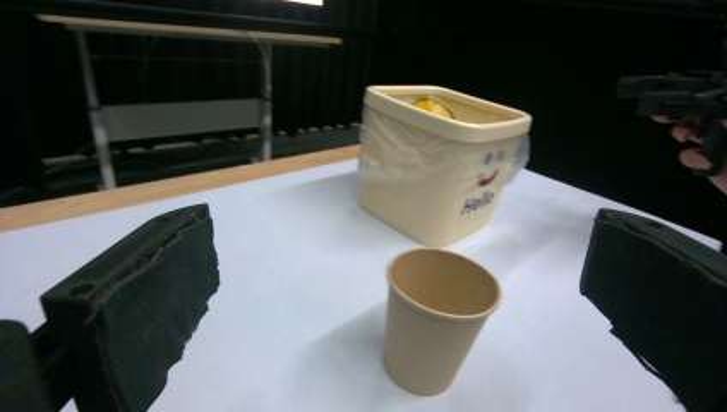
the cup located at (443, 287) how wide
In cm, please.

roughly 6 cm

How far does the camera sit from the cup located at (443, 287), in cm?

roughly 28 cm

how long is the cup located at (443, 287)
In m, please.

roughly 0.10 m

